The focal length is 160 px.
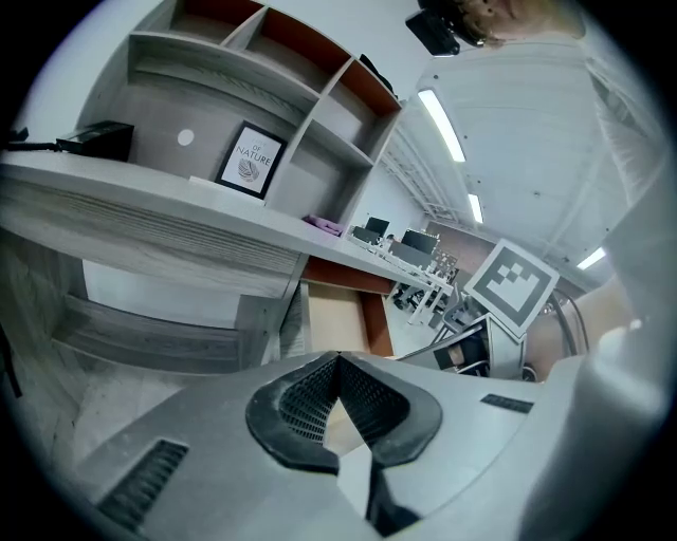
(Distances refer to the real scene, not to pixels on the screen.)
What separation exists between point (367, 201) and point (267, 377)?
406.2 cm

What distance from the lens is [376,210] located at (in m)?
3.886

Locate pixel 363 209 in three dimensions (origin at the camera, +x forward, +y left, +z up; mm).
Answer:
(3708, -652, 1481)

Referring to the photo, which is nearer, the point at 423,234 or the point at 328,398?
the point at 328,398

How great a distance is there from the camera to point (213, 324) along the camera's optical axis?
0.438 m

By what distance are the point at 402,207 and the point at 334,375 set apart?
4.935 meters

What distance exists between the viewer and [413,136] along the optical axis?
6.882 ft

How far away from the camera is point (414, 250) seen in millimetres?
2318

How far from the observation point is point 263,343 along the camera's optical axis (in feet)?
0.763

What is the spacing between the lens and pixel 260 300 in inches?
10.80

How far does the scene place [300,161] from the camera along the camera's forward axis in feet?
1.527

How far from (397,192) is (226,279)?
4685 millimetres

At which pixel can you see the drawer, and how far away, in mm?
[336,316], 290 mm

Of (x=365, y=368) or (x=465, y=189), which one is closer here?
(x=365, y=368)

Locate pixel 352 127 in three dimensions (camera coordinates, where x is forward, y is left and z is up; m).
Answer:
(0.482, -0.061, 0.547)

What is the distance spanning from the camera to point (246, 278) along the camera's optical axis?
0.158 meters

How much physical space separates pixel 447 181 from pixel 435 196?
0.727m

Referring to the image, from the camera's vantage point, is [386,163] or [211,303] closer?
[211,303]
